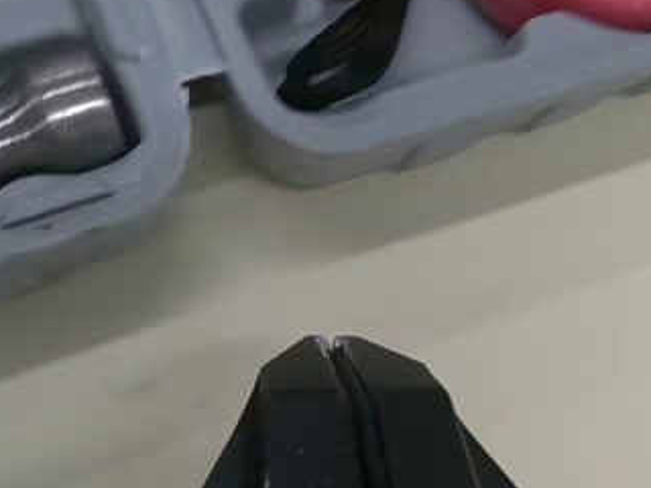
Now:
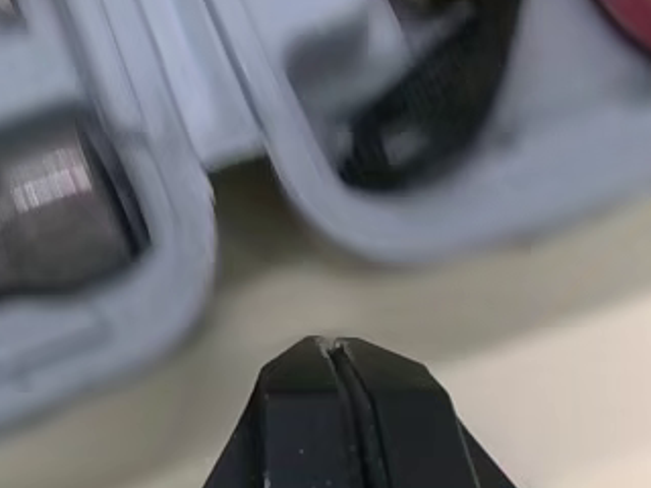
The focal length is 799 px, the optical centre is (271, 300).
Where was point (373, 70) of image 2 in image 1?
[303, 26]
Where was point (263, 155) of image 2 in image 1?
[224, 81]
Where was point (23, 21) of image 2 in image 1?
out of view
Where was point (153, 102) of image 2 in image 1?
[145, 34]
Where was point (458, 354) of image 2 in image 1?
[364, 242]
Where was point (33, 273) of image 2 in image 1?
[51, 156]
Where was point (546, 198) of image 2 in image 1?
[428, 121]
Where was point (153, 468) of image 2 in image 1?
[133, 320]
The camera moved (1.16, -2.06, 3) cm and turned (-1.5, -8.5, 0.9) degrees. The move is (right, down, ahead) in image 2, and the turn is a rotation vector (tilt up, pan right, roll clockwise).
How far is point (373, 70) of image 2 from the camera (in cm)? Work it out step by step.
Same point in image 1: (303, 26)
Lens distortion: small
Without the rotation = (303, 26) rotated by (1.5, 8.5, -0.9) degrees = (420, -4)
Parallax in y = -4 - 70 = -74 px
Pixels from centre = -4 - 300 = -304 px
Depth = (focal length * move down - pixels from centre * move ahead) / parallax = (799 * (-2.06) - (-304) * 3) / (-74) = (-1645.94 - (-912)) / (-74) = -733.94 / (-74) = 9.9 cm
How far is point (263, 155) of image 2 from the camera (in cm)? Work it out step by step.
Same point in image 1: (224, 81)
Lens distortion: small
Without the rotation = (224, 81) rotated by (1.5, 8.5, -0.9) degrees = (339, 58)
Parallax in y = 58 - 155 = -97 px
Pixels from centre = 58 - 300 = -242 px
Depth = (focal length * move down - pixels from centre * move ahead) / parallax = (799 * (-2.06) - (-242) * 3) / (-97) = (-1645.94 - (-726)) / (-97) = -919.94 / (-97) = 9.5 cm
